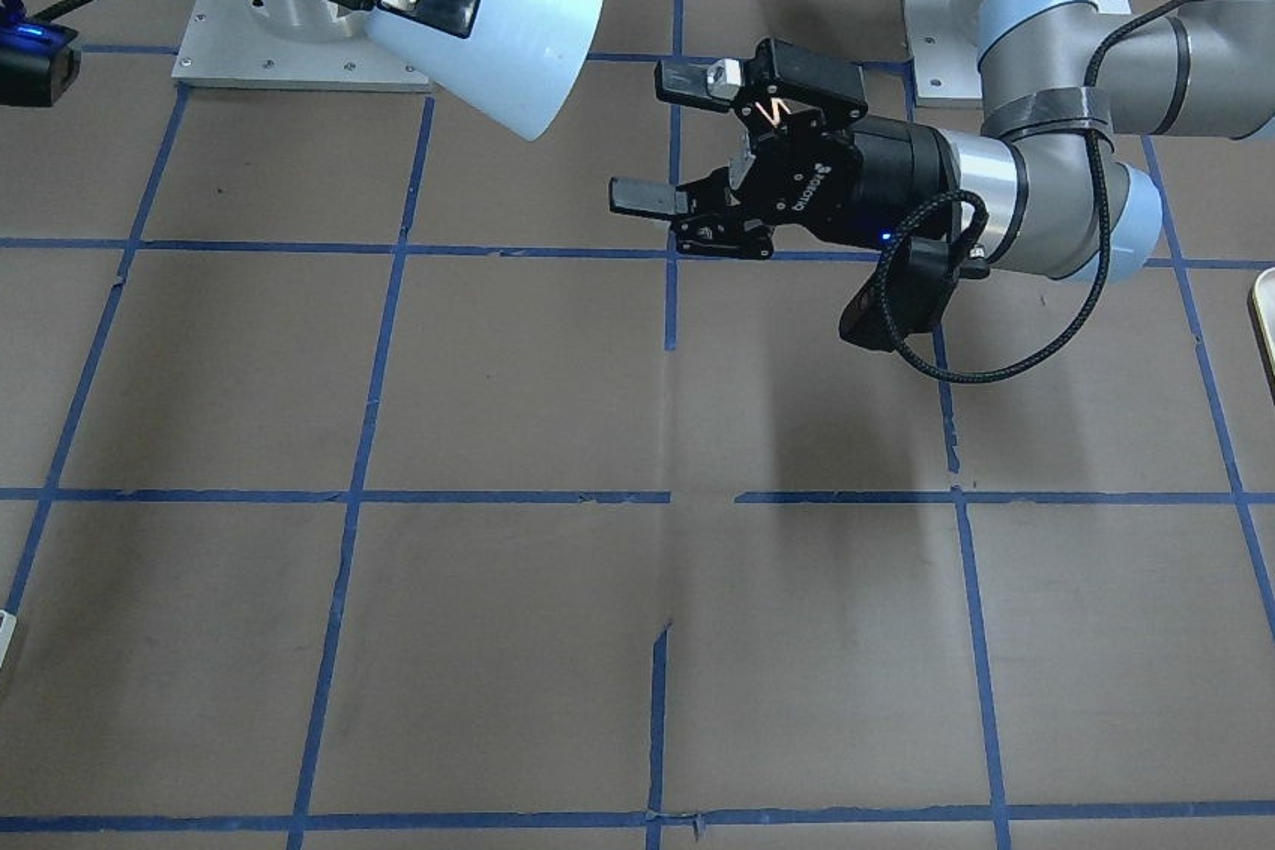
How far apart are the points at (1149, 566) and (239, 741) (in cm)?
70.0
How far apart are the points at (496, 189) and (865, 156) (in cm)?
53.7
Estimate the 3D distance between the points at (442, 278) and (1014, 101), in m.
0.546
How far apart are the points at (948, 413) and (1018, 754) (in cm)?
27.8
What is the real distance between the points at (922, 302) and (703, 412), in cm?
38.3
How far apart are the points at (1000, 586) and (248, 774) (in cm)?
57.0
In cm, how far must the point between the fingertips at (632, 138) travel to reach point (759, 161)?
6.8
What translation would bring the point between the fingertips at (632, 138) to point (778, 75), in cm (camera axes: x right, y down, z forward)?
7.5, -2.1, -4.6
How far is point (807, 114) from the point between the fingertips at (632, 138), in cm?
9.3
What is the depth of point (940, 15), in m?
1.118
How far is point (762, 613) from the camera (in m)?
0.808
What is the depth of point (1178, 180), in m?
1.042
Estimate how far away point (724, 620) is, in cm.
80.4
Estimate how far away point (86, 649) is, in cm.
77.0
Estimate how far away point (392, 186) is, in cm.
99.4
